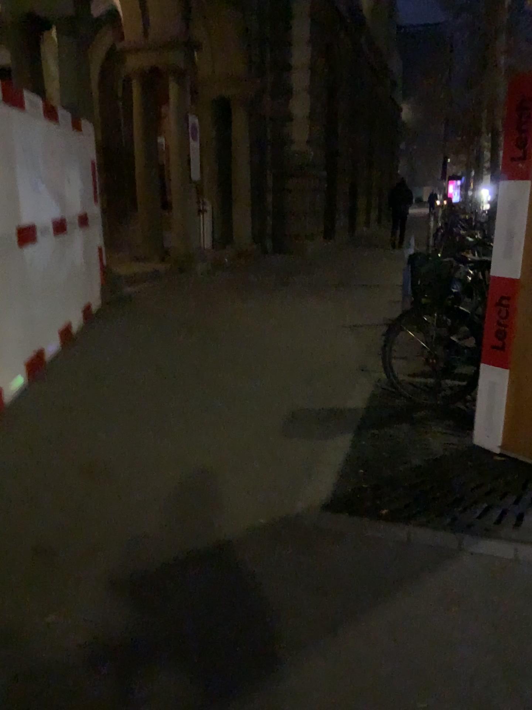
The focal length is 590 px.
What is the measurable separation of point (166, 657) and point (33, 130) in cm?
410

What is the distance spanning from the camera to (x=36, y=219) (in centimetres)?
459

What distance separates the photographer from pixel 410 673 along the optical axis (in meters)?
1.78

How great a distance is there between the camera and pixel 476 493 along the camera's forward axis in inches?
115

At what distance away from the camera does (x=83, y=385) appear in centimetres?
434

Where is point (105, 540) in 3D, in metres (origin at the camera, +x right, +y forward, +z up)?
(-0.67, 2.48, -0.82)

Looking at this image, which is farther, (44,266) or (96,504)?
(44,266)

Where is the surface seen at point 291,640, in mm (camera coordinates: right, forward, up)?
(86, 1924, -963)

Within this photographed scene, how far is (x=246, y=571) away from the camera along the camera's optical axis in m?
2.29

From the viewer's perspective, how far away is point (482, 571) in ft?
7.45

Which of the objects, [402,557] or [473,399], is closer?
[402,557]

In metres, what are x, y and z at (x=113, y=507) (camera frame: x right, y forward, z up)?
(-0.71, 2.74, -0.75)

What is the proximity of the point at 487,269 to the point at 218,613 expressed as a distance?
7.51 ft

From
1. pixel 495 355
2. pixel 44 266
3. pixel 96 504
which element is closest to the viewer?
pixel 96 504

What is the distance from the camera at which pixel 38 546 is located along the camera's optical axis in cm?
244

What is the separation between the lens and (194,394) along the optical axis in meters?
4.22

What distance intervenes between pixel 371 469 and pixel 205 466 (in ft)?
2.97

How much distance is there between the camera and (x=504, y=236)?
3.06 m

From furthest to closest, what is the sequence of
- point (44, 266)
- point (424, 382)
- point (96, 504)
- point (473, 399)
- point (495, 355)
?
point (44, 266) → point (424, 382) → point (473, 399) → point (495, 355) → point (96, 504)

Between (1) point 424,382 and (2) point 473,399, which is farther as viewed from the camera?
(1) point 424,382

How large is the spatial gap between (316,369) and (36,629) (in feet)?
10.4

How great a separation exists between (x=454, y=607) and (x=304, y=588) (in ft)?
1.75

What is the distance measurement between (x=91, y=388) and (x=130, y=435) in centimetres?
93
